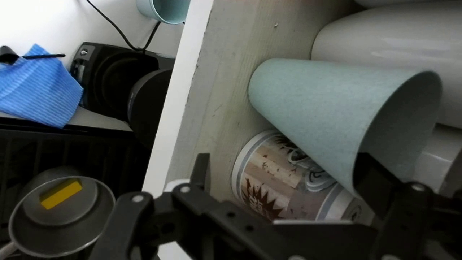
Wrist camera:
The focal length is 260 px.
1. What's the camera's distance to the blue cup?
160mm
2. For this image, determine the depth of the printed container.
230mm
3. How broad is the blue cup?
77mm
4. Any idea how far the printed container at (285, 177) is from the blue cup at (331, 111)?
88mm
